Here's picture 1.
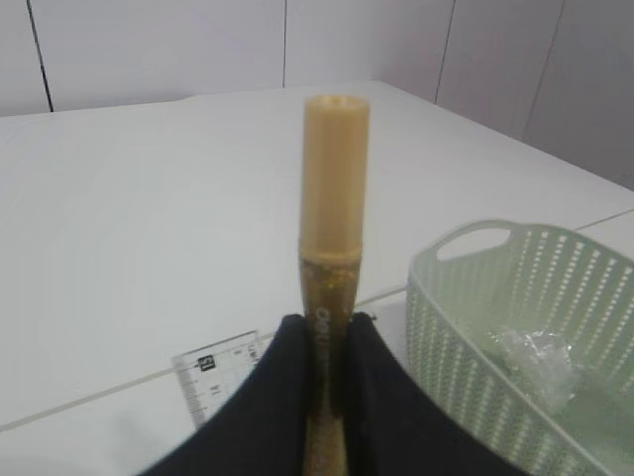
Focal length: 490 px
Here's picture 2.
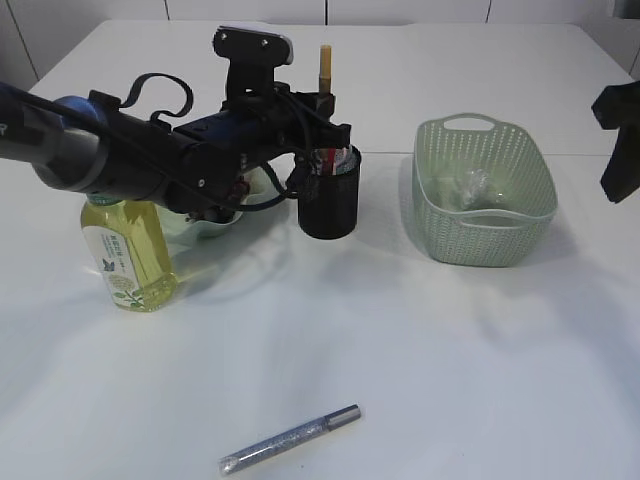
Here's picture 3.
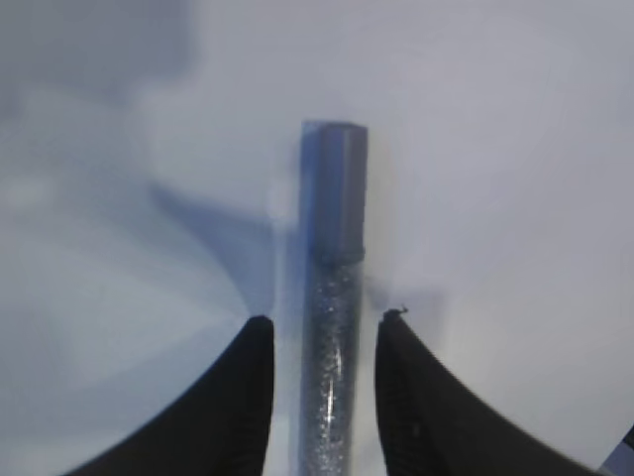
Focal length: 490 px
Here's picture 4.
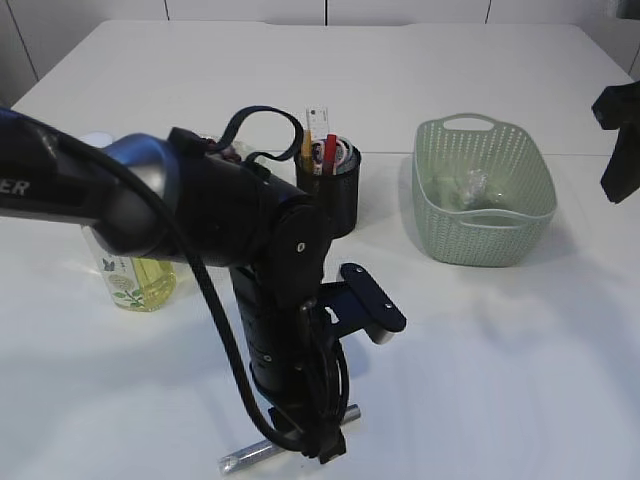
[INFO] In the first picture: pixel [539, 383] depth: 12 in
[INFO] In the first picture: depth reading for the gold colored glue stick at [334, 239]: 4 in
